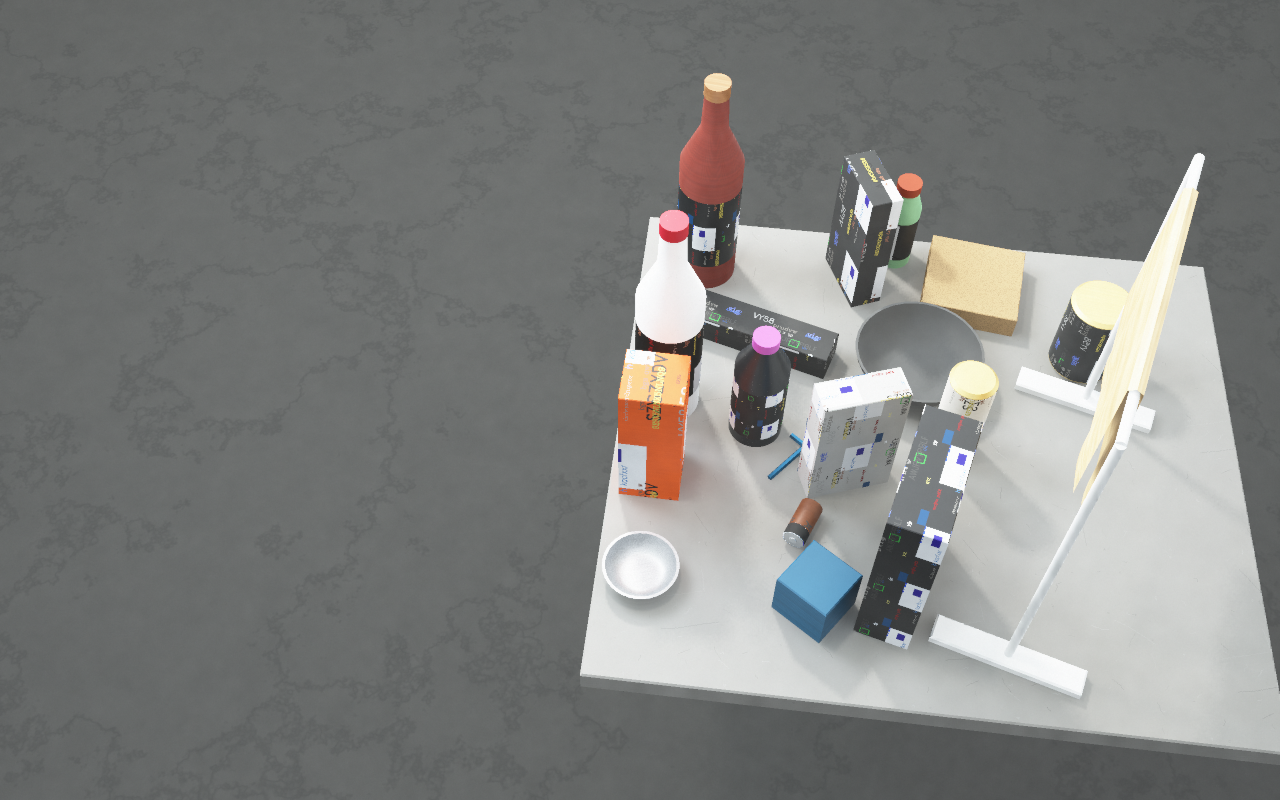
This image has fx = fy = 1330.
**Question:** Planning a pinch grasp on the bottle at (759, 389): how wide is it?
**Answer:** approx. 0.06 m

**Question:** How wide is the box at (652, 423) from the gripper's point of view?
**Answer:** approx. 0.07 m

